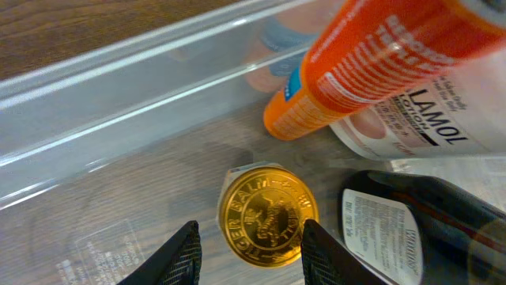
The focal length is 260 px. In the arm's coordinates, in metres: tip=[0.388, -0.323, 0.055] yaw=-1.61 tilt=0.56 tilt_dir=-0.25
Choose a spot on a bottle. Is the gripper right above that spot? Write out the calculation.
Bottle: pixel (387, 46)
Going straight down, the gripper lands at: (250, 232)
Gap right in the image ~ 0.023 m
Gap up in the image ~ 0.052 m
Image right, in the arm's axes = (cos(yaw), sin(yaw)) = (cos(-1.61), sin(-1.61)) = (-0.039, -0.999)
Image up, in the arm's axes = (-sin(yaw), cos(yaw)) = (0.999, -0.039)
Move = gap right * image right + gap up * image up = 0.023 * (-0.039, -0.999) + 0.052 * (0.999, -0.039) = (0.051, -0.025) m
Goal = tip + move = (0.388, -0.323) + (0.051, -0.025) = (0.439, -0.348) m
Length of the move = sqrt(0.051**2 + (-0.025)**2) = 0.057 m
Lined up (within 0.02 m)? 0.057 >= 0.02, so no
